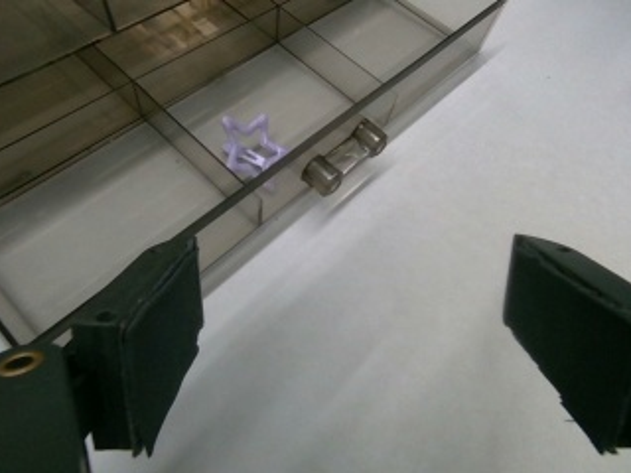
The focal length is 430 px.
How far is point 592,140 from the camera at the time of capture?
0.192 metres

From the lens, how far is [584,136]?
0.632 feet

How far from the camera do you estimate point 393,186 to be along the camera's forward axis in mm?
166

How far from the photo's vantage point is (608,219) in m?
0.170

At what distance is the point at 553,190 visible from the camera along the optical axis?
17.5 centimetres

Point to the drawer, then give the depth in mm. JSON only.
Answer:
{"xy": [77, 231], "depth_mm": 142}

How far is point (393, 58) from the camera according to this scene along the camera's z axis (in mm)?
204

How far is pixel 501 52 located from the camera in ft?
0.712

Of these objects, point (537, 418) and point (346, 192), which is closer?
point (537, 418)

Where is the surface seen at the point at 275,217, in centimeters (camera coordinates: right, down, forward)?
(-1.5, -0.7, 15.4)

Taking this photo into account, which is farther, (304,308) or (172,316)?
(304,308)

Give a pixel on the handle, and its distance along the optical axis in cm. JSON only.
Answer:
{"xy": [346, 156], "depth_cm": 15.0}

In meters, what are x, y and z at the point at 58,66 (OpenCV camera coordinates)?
(-0.078, -0.052, 0.127)

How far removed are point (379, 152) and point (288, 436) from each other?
3.91 inches

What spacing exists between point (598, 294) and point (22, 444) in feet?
0.258

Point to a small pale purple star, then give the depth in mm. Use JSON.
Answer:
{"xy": [249, 148], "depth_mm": 167}

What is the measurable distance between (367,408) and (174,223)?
8.7 cm

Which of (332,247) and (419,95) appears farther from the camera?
(419,95)

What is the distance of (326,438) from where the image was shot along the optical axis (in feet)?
0.394

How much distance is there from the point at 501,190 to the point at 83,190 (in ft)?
0.519
